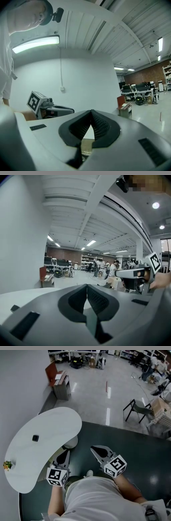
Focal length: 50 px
- Between the spot at (96, 88) and the spot at (125, 94), how far is it (m)? Roughly is fine.
- approximately 3.5 meters
- how much behind the spot at (54, 61) is the spot at (109, 87)
(Unit: m) Roughly is fine.
- approximately 0.4 meters
- The spot at (62, 47) and the spot at (101, 52): how much farther off is the second one (m)? Roughly is fine.
- approximately 0.5 meters
- If I'm looking through this camera, how far away is the spot at (125, 94) (m)? Roughly is fine.
- approximately 3.3 meters
- Looking at this photo, is the spot at (64, 73) farther from the camera than the spot at (96, 88)?
- nope
